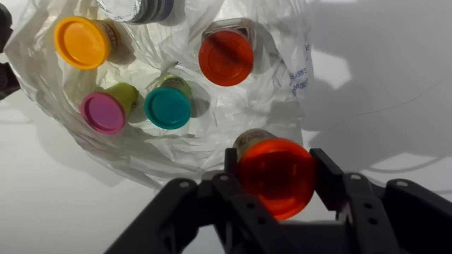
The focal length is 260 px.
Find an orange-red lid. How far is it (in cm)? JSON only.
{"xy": [226, 58], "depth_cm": 20.4}
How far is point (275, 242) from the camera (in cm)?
7.6
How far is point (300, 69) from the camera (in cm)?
25.5
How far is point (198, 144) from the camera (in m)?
0.348
